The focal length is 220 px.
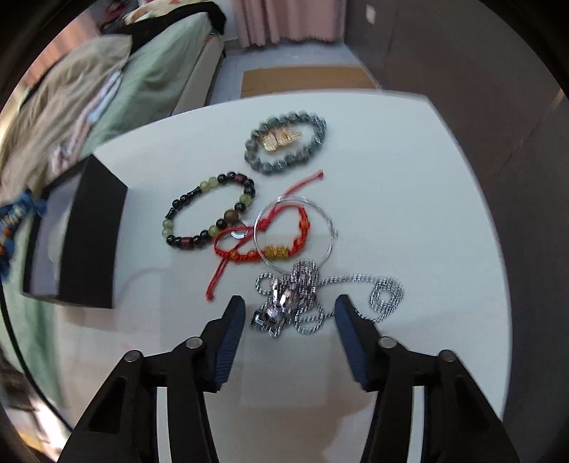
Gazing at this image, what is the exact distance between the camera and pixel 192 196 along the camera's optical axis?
0.155 meters

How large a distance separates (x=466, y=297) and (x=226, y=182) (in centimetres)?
20.2

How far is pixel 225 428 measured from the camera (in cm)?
10.4

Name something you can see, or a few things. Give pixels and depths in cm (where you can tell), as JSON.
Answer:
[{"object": "silver chain necklace", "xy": [302, 299]}, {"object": "gold charm", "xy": [284, 142], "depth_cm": 16.1}, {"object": "thin silver bangle", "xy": [320, 211]}, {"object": "red cord bracelet", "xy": [263, 245]}, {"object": "green-and-black bead bracelet", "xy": [209, 213]}]

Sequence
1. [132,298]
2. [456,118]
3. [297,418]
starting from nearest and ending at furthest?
[297,418] → [132,298] → [456,118]

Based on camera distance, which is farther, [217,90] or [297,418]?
[217,90]

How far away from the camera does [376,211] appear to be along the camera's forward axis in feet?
0.473

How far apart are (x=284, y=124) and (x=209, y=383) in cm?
18.6

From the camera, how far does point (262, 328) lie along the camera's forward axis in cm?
12.5

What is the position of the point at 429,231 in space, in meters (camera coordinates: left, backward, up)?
(-0.104, -0.136, 0.010)

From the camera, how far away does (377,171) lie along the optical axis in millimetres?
154

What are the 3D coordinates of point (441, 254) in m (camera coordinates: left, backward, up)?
(-0.111, -0.130, -0.007)

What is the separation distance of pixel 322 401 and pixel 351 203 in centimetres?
13.3

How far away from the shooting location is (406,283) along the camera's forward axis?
0.419 ft

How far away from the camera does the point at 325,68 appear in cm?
89.7

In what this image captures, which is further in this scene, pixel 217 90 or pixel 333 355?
pixel 217 90

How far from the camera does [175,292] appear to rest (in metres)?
0.136

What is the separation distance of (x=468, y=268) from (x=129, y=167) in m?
0.325
